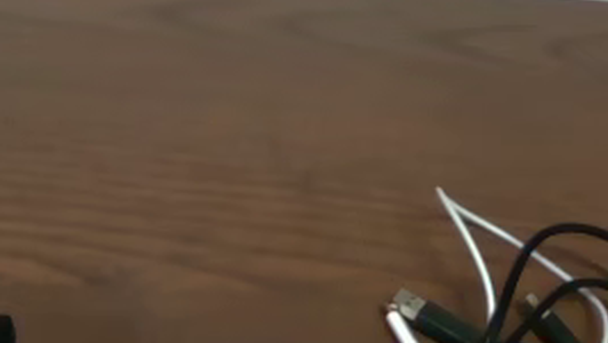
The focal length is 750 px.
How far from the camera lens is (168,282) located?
318 millimetres

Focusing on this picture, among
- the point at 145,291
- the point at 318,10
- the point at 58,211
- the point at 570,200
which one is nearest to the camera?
the point at 145,291

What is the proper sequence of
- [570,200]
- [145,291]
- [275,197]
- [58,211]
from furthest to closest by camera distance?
[570,200]
[275,197]
[58,211]
[145,291]

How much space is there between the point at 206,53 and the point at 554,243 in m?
0.235

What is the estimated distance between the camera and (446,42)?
20.44 inches

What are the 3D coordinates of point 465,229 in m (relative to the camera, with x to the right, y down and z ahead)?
(0.078, 0.028, 0.360)

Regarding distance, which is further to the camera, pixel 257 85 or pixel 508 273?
pixel 257 85

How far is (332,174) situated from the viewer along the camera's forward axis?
0.387m

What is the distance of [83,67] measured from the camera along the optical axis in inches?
17.11

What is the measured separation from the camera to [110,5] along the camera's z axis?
498mm

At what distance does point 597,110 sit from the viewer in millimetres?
471

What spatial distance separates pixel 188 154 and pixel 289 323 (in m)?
0.115

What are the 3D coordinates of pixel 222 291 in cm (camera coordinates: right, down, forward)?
(-3.3, 4.9, 31.8)

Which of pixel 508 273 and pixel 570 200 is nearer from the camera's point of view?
pixel 508 273

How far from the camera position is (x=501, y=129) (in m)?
0.440

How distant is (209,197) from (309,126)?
83 millimetres

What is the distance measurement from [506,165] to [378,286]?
0.414 ft

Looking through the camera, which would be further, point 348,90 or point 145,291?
point 348,90

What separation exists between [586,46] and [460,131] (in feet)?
0.582

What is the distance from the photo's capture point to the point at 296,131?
41.2 cm

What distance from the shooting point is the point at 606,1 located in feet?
2.010

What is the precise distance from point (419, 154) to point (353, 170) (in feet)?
0.142

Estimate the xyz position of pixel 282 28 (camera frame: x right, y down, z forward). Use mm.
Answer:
(-14, -98, 503)
